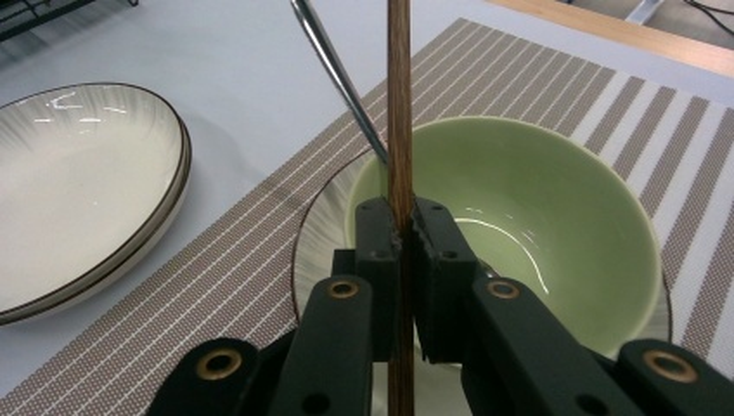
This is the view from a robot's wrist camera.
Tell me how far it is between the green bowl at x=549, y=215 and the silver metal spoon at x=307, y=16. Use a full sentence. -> Between the green bowl at x=549, y=215 and the silver metal spoon at x=307, y=16, the distance is 15.0 cm.
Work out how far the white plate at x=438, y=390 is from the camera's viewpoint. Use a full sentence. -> Seen from the camera, the white plate at x=438, y=390 lies at a depth of 17.4 cm.
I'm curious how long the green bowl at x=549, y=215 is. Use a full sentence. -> The true length of the green bowl at x=549, y=215, not its pixel size, is 11.5 cm.
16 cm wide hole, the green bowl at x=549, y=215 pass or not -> yes
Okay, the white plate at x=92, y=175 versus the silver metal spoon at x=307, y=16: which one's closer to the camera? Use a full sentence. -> Between the white plate at x=92, y=175 and the silver metal spoon at x=307, y=16, the lens is nearest to the silver metal spoon.
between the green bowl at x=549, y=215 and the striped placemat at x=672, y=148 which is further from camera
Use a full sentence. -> Ranking the green bowl at x=549, y=215 and the striped placemat at x=672, y=148 by depth, the farther comes out as the striped placemat.
